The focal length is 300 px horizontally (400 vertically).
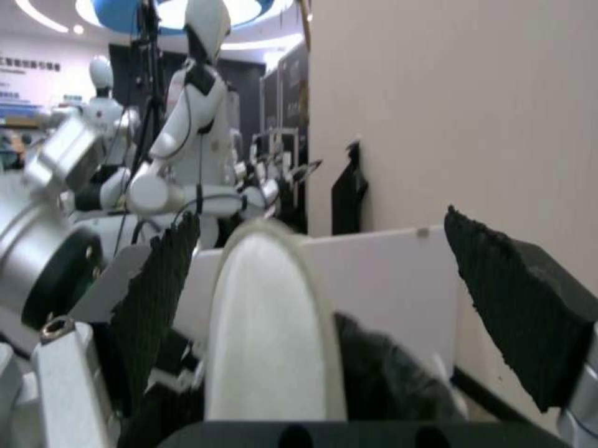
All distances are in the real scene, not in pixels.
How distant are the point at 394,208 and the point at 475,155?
15.45 inches

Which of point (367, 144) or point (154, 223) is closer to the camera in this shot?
point (154, 223)

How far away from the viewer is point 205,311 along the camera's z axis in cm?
65.5

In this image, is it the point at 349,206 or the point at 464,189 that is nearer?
the point at 464,189

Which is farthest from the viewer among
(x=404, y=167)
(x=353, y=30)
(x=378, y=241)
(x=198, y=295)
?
(x=353, y=30)

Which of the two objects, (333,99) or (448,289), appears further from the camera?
(333,99)

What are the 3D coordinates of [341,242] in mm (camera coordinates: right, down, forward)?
(110, 35, 799)

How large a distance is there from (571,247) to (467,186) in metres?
0.298

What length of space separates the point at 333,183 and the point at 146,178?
108.0cm

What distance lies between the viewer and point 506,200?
2.774 feet

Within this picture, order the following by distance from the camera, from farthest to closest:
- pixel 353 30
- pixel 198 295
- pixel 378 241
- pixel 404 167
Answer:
pixel 353 30 > pixel 404 167 > pixel 378 241 > pixel 198 295

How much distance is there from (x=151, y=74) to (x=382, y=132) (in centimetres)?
129.4

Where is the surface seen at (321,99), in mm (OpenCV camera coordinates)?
(130, -566, 1815)

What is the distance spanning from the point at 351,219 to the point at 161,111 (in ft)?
3.871

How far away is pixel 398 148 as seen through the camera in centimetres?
123.5

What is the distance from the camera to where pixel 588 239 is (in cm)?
68.5

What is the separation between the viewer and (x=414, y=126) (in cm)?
114.3

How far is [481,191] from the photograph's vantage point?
0.913 m

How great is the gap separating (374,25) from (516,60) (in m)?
0.661

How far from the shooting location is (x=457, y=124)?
3.203 ft

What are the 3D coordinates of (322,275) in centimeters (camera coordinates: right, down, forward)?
(6.1, 9.8, 78.1)

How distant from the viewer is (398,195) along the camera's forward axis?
1251 mm

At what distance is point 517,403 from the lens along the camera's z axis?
0.845m
